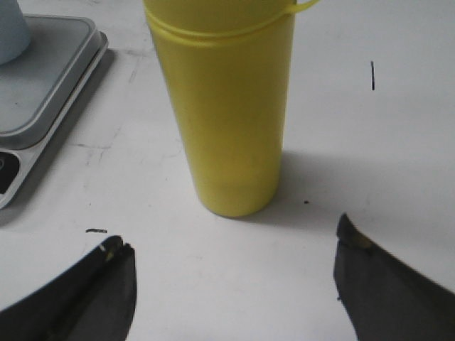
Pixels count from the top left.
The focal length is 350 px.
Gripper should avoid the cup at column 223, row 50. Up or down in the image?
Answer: Down.
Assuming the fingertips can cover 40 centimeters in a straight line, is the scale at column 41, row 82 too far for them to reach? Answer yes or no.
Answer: No.
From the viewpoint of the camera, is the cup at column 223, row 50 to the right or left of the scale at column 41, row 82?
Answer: Right.
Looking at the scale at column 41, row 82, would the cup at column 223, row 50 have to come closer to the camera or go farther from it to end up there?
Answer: Farther.
